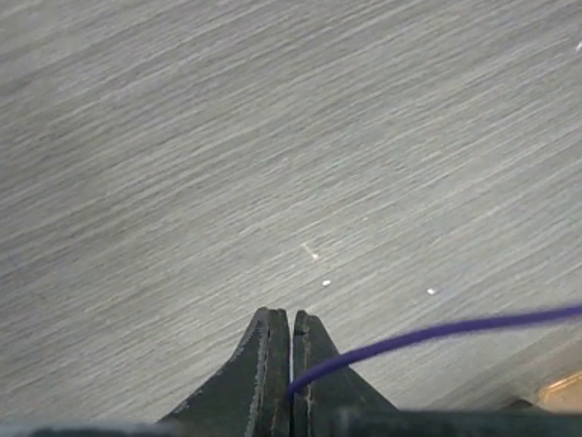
Depth of pixel x=543, y=279 from the viewer in inches? -> approximately 12 in
What's the depth of pixel x=202, y=201 in this frame in inches? -> approximately 11 in
How far away from the viewer does pixel x=273, y=14 sit in inches? -> approximately 11 in
Given 4.9 in, is pixel x=255, y=269 nearer the camera than that? True or false? -> false
In three-dimensional space, how far apart are pixel x=202, y=201 and pixel x=64, y=78 in inches? -> approximately 3 in
Report the depth value at pixel x=440, y=87. Measure in inches. -> approximately 12 in
In this image, which is closer: pixel x=64, y=78 or pixel x=547, y=99? -> pixel x=64, y=78
